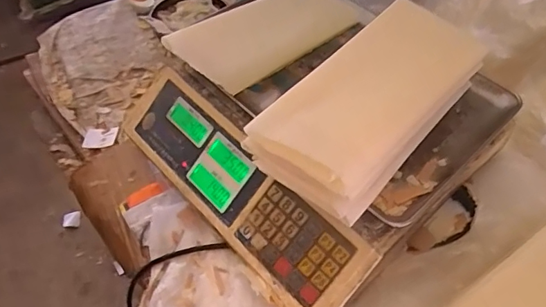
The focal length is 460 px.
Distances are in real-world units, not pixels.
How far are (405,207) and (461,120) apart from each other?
0.136 metres

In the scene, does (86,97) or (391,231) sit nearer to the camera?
(391,231)

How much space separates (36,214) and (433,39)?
96.4 centimetres

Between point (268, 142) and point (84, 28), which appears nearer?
point (268, 142)

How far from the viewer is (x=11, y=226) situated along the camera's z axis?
105.8 centimetres

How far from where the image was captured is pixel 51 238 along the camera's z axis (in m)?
1.051

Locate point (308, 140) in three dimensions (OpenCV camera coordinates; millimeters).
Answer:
(29, -11, 382)

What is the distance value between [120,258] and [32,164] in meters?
0.718

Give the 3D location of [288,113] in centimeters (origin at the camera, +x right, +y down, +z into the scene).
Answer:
(1.3, -3.4, 40.1)

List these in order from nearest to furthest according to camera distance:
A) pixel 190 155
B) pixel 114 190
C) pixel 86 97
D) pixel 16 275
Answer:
pixel 190 155 < pixel 114 190 < pixel 86 97 < pixel 16 275

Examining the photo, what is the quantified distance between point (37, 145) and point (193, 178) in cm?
83.6

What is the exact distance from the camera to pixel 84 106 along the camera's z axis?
67.8cm

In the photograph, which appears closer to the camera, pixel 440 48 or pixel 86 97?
pixel 440 48

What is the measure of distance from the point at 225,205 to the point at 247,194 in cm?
2.9

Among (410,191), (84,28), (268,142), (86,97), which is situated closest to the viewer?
(268,142)

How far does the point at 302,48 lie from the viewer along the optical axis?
0.525 meters

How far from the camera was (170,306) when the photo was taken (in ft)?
1.506

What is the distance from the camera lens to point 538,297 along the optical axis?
0.427 m

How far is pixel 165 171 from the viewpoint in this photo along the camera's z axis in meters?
0.532

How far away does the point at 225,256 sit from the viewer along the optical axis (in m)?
0.487

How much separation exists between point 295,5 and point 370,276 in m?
0.323

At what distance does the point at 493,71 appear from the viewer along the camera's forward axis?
0.629 meters

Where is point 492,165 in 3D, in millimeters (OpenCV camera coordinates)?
(265, 15, 557)
